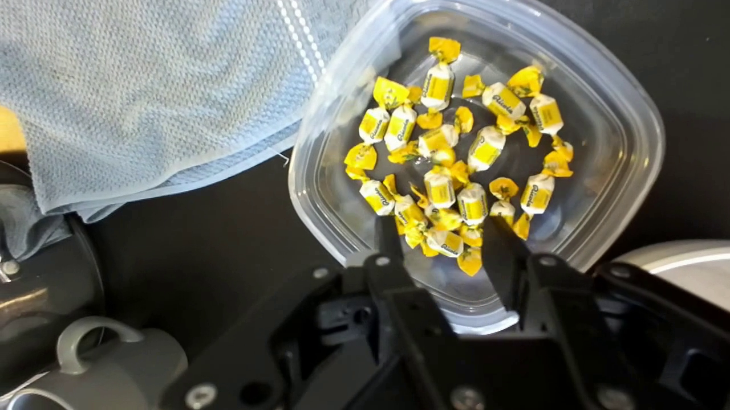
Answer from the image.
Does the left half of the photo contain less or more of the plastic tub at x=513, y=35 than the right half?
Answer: Less
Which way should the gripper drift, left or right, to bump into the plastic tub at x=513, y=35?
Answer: Right
